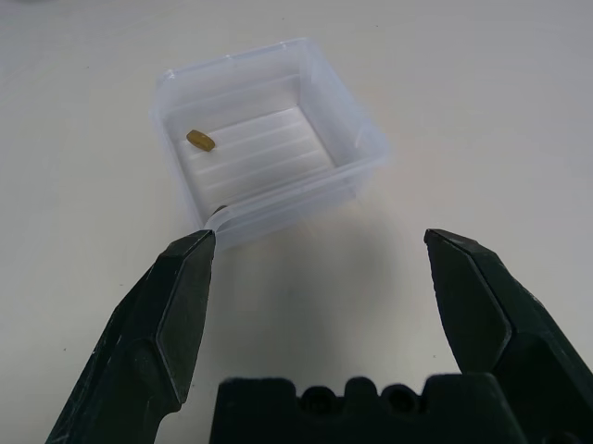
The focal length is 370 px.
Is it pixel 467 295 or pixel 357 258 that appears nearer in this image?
pixel 467 295

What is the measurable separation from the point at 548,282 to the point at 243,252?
0.556ft

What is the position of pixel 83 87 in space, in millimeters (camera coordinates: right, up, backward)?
(-152, 100, -266)

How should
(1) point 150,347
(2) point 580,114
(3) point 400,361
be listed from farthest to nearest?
(2) point 580,114
(3) point 400,361
(1) point 150,347

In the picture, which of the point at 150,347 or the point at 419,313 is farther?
the point at 419,313

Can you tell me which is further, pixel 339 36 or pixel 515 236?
pixel 339 36

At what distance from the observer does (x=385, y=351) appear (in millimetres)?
180

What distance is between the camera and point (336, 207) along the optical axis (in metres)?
0.221

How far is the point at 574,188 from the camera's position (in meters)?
0.231

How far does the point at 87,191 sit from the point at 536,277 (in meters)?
0.265

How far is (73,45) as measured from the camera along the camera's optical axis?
29.1 centimetres

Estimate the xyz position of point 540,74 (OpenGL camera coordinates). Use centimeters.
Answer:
(19.9, 11.8, -28.7)

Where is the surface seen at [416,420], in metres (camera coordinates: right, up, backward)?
(0.019, -0.030, -0.055)

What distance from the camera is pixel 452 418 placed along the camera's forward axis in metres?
0.055

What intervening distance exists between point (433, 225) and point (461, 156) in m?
0.060

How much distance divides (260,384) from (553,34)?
395mm

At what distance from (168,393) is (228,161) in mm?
170

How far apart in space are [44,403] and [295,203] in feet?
0.515

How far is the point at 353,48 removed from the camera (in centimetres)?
29.6

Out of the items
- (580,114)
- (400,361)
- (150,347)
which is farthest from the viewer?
(580,114)

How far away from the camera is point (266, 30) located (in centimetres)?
30.6

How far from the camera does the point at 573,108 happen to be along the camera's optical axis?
268 millimetres

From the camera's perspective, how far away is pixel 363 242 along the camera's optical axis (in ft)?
0.689
